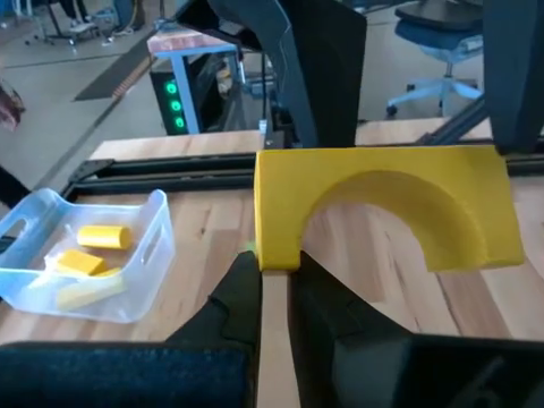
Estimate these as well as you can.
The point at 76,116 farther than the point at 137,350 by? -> Close to 3068 millimeters.
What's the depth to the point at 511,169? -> That's 497 millimeters.
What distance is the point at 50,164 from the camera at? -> 2467 millimeters or so.
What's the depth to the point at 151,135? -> Close to 2617 millimeters.
